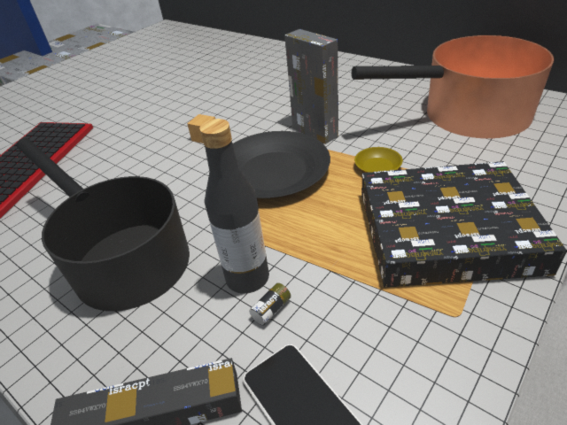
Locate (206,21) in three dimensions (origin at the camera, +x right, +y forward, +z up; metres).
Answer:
(-0.248, 1.407, 0.617)

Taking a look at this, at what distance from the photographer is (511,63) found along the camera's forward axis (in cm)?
86.0

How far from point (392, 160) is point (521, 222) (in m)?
0.250

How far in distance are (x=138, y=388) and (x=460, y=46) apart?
2.729 feet

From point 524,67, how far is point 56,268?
90.0 centimetres

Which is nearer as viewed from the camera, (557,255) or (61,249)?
(557,255)

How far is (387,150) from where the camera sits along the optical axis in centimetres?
76.1

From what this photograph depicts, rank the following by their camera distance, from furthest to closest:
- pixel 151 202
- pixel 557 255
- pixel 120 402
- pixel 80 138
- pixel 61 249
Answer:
pixel 80 138, pixel 151 202, pixel 61 249, pixel 557 255, pixel 120 402

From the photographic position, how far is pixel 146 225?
68.6 centimetres

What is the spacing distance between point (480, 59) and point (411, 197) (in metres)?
0.455

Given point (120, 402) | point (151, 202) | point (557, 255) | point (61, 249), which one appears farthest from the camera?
point (151, 202)

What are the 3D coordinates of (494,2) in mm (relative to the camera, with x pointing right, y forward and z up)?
(424, 873, 422)

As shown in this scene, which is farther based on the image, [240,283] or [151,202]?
[151,202]

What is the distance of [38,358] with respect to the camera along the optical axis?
523 millimetres

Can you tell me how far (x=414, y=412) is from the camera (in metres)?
0.436

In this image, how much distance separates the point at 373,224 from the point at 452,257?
4.53 inches

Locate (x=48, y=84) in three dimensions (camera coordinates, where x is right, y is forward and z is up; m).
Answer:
(-0.634, 1.173, 0.345)

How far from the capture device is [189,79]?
3.656ft

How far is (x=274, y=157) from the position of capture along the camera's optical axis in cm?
79.6

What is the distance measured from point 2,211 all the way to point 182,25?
966 millimetres

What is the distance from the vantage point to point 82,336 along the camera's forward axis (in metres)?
0.542

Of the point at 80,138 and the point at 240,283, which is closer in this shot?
the point at 240,283

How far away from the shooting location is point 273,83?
104.9cm
